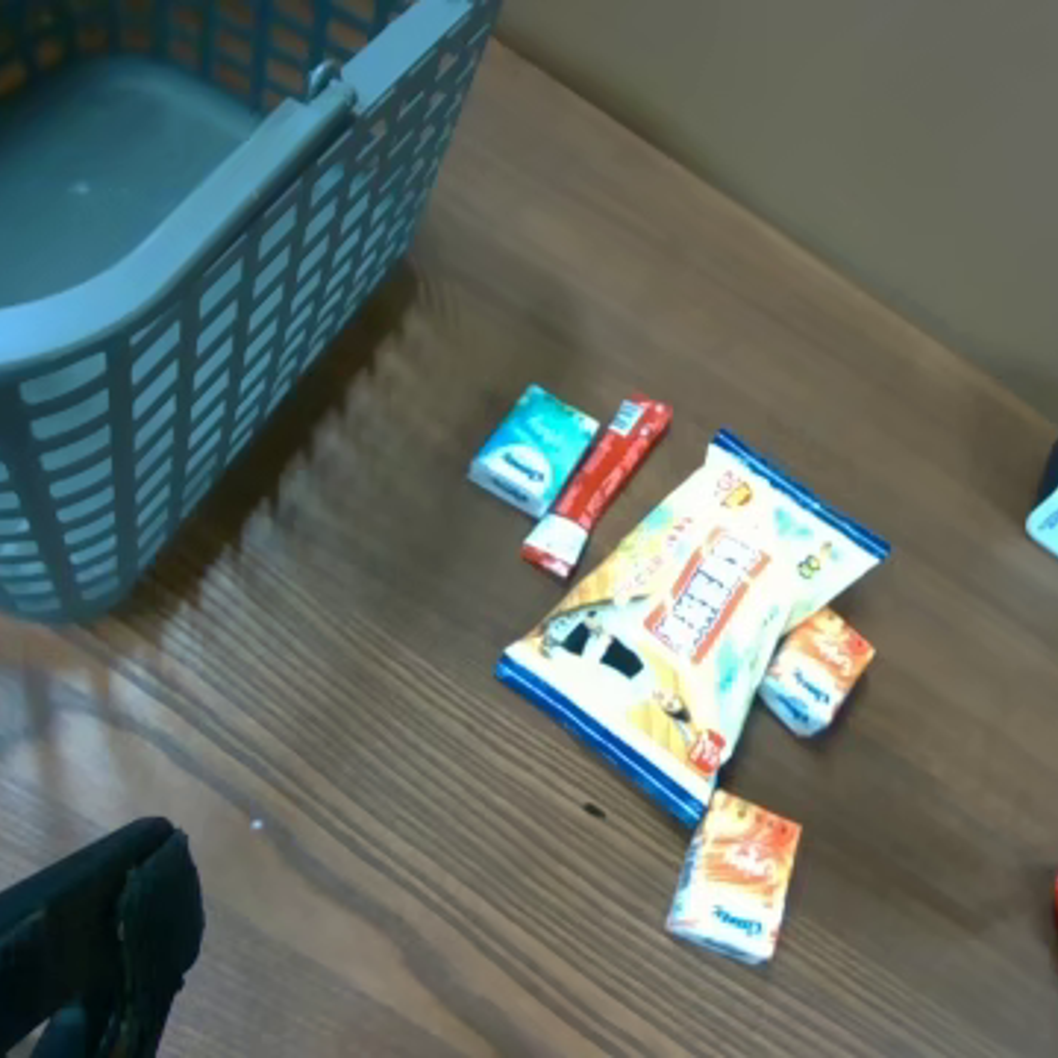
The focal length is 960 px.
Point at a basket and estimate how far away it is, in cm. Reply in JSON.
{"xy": [80, 195], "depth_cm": 54.7}
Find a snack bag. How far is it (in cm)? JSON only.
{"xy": [645, 659], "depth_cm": 53.8}
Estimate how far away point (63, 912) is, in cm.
7.5
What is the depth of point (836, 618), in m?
0.597
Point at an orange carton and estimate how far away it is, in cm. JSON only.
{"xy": [742, 856], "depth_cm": 50.0}
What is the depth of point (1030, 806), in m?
0.620
